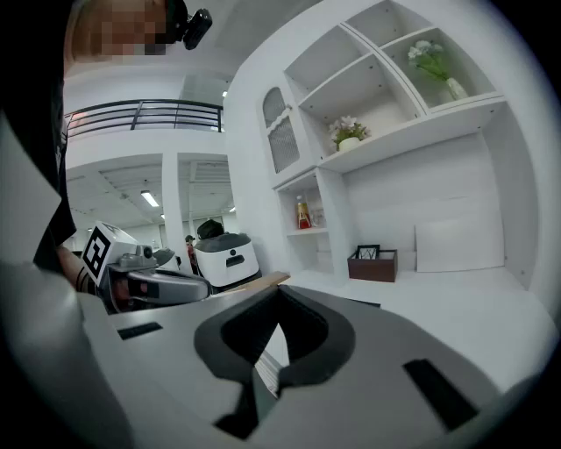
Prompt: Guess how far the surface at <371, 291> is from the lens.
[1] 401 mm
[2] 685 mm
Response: 1

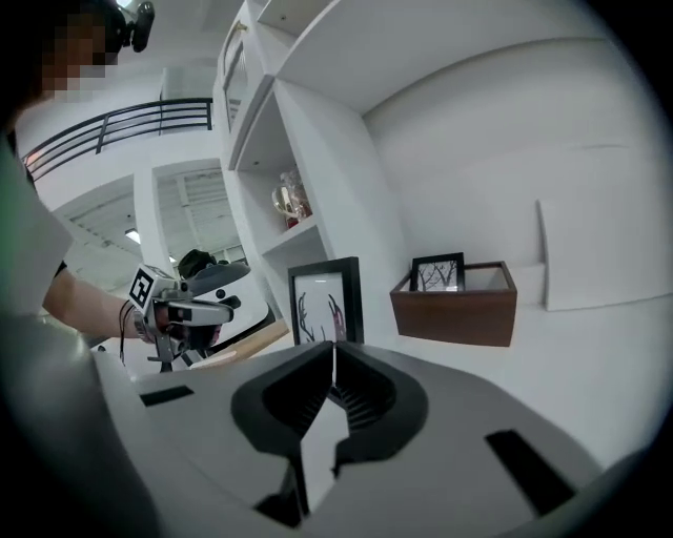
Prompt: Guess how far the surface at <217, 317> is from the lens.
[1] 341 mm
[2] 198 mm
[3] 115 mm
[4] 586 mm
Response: 2

